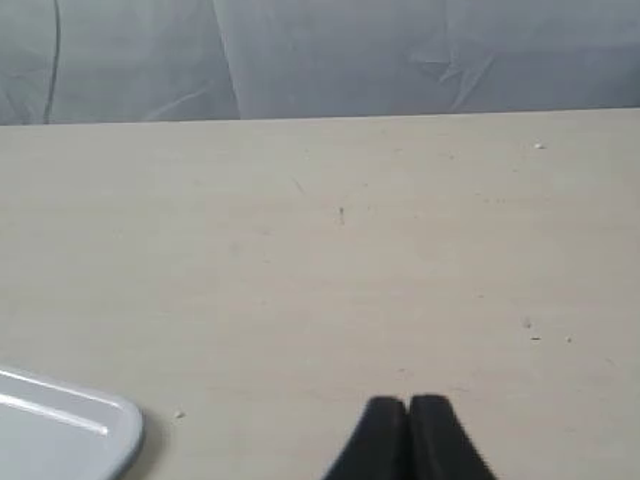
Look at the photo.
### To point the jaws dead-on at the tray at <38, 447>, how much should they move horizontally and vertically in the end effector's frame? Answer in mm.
left by 179 millimeters / down by 137 millimeters

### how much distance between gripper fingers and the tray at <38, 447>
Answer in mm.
299 millimeters

